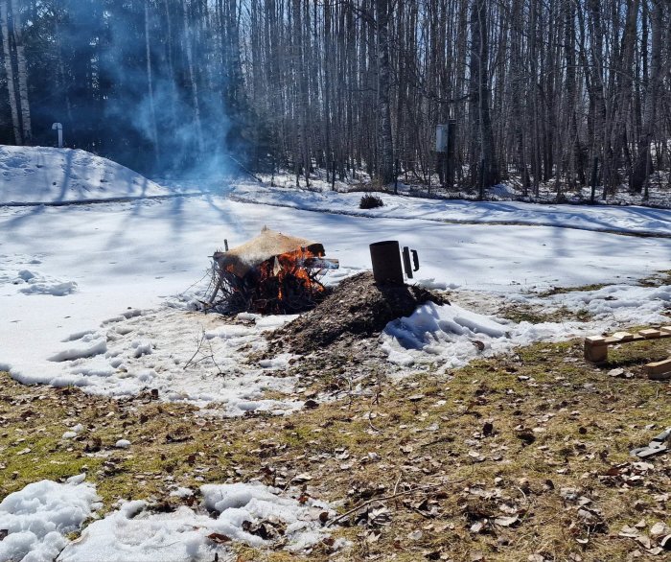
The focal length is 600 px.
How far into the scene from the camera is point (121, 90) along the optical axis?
29266mm

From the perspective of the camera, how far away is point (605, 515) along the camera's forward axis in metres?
2.77

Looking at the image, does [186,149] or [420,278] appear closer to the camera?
[420,278]

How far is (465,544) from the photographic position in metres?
2.68

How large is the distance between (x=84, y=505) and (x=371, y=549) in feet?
4.94

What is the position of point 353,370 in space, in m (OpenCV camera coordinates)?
(0.16, 0.80, 5.30)

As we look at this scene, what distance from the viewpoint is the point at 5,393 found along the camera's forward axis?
5.14 meters

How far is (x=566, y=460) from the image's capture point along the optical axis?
3350 millimetres

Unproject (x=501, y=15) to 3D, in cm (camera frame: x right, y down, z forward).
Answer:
(740, -1180, 2652)

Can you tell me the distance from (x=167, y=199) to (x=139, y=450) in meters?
17.2

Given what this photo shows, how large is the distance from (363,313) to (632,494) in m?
3.36

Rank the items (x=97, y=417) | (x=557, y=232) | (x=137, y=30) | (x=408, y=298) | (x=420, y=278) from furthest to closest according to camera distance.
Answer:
(x=137, y=30) > (x=557, y=232) > (x=420, y=278) > (x=408, y=298) > (x=97, y=417)

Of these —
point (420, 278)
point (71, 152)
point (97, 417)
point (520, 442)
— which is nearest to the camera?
point (520, 442)

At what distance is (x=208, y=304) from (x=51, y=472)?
4202mm

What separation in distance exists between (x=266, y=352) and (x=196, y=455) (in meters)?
2.10

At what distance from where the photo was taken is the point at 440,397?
457 centimetres

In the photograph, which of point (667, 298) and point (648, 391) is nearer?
point (648, 391)

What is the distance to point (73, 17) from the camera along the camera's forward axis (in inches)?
1101

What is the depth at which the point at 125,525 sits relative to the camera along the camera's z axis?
9.61 ft

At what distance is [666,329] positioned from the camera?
5.07 meters

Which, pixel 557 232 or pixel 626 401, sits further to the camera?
pixel 557 232

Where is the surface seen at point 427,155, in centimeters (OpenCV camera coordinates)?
(377, -515, 2450)

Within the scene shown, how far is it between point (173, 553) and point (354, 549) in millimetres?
823
